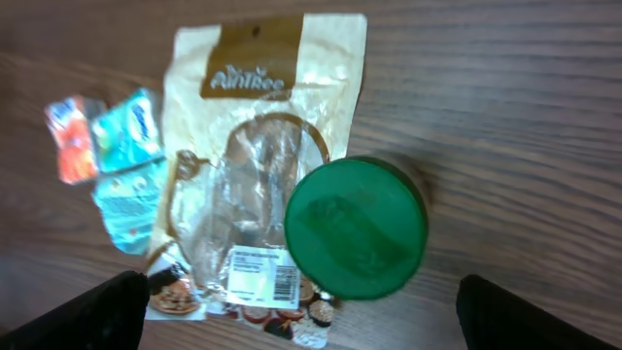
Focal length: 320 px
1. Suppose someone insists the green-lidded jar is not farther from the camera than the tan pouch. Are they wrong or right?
right
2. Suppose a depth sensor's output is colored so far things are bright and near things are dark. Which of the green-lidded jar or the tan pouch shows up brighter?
the tan pouch
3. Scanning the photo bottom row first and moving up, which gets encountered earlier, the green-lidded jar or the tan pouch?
the green-lidded jar
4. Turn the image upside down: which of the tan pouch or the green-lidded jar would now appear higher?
the green-lidded jar
